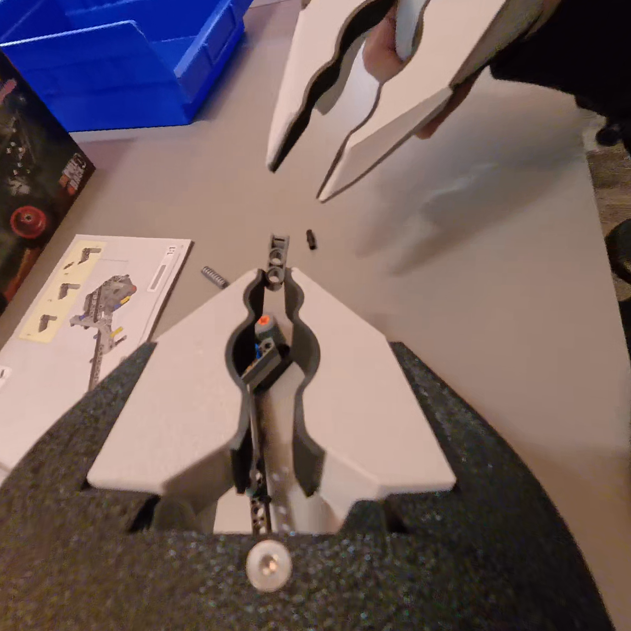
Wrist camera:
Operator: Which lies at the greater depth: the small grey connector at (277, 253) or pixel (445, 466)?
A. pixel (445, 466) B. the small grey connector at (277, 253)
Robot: B. the small grey connector at (277, 253)
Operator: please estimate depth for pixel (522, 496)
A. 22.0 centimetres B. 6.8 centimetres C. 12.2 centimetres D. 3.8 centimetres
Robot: B. 6.8 centimetres
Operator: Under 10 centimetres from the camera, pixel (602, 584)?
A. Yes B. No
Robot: B. No
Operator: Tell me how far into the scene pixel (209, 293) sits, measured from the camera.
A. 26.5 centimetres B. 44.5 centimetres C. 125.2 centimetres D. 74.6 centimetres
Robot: A. 26.5 centimetres
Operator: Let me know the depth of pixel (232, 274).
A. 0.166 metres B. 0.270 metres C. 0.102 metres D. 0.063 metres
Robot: B. 0.270 metres
